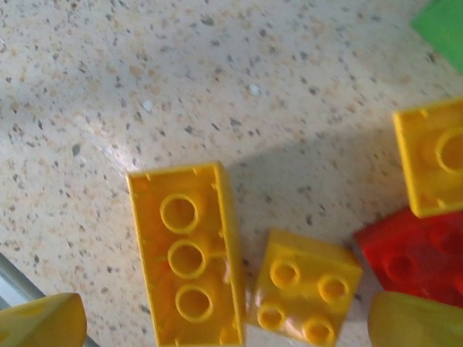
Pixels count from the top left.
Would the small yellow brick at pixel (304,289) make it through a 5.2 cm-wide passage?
Yes.
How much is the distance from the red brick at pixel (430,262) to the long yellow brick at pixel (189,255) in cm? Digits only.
7.7
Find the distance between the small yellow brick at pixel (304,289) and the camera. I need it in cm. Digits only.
11.5
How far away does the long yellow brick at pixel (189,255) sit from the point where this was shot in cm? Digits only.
12.2
